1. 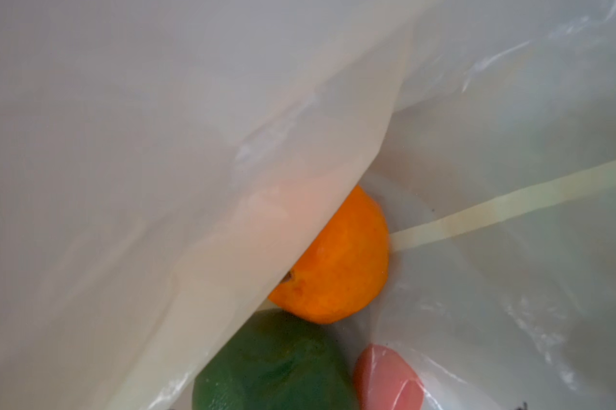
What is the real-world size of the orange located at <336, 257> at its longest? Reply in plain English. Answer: In real life, the orange located at <336, 257> is about 5.4 centimeters long.
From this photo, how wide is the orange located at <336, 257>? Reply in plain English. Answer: To fit around the orange located at <336, 257>, the fingers should spread 3.6 centimeters.
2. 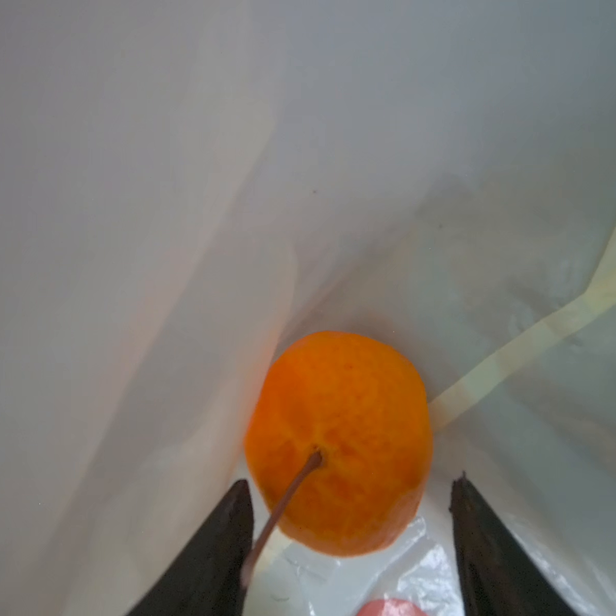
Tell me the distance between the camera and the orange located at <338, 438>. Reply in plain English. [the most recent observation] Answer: The depth at the orange located at <338, 438> is 10.2 centimeters.
